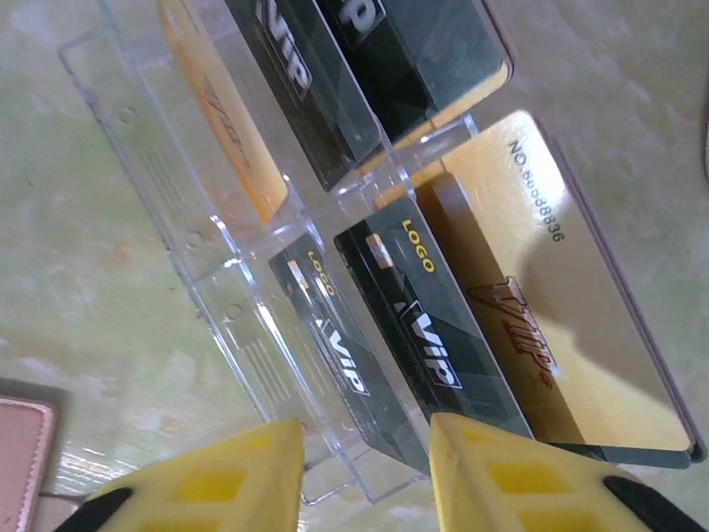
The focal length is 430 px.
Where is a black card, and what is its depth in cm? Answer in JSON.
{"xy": [299, 266], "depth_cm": 14.5}
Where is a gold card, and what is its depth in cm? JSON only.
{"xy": [507, 224], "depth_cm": 10.5}
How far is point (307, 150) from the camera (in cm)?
14.5
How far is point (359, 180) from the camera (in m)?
0.13
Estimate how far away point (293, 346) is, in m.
0.20
